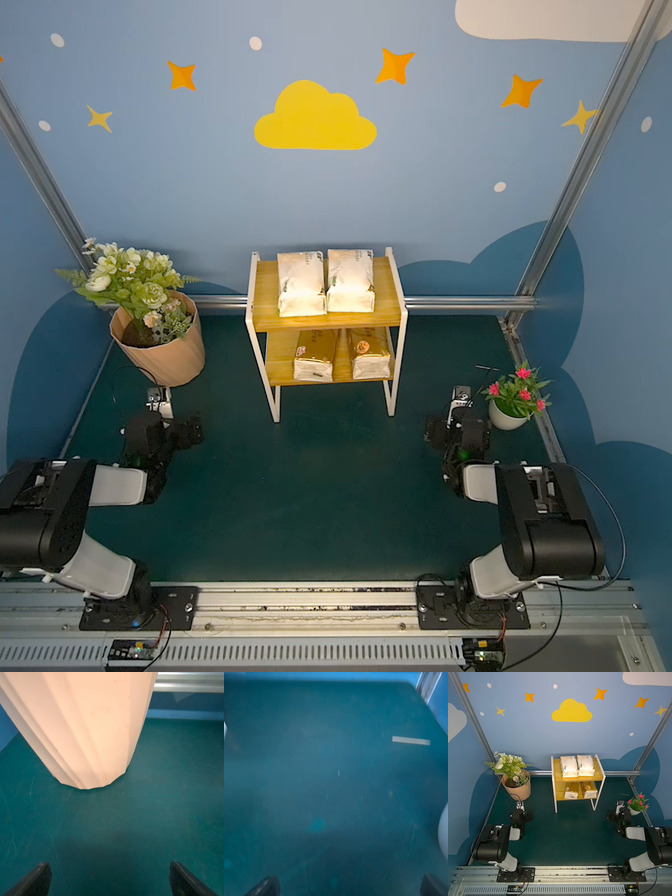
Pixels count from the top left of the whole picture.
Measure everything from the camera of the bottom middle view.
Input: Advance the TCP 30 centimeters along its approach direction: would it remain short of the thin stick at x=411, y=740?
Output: no
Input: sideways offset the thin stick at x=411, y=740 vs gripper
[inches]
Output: Best guess: 4.1 inches to the right.
